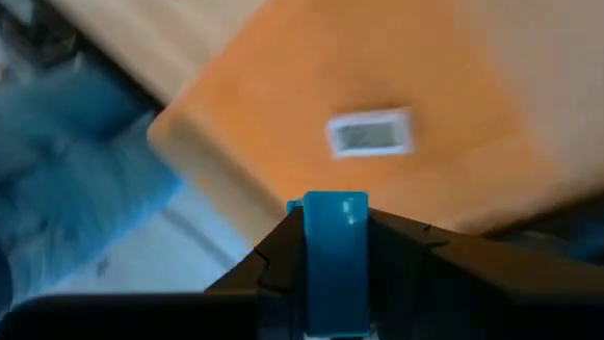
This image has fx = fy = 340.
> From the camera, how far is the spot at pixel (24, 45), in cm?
30.9 cm
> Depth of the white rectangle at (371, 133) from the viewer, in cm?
27.5 cm
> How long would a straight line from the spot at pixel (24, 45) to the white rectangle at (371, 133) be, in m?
0.328 m
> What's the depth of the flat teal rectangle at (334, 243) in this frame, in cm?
8.6 cm
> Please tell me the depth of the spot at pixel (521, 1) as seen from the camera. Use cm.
19.9 cm
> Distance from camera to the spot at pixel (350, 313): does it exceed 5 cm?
yes
